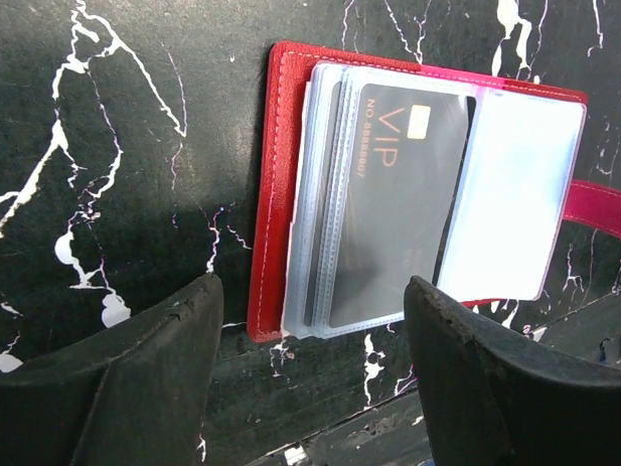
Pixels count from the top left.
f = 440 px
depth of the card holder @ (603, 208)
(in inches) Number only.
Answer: 7.9
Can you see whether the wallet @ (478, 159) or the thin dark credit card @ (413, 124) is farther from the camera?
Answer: wallet
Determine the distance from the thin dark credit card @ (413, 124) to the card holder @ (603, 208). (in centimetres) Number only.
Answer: 11.9
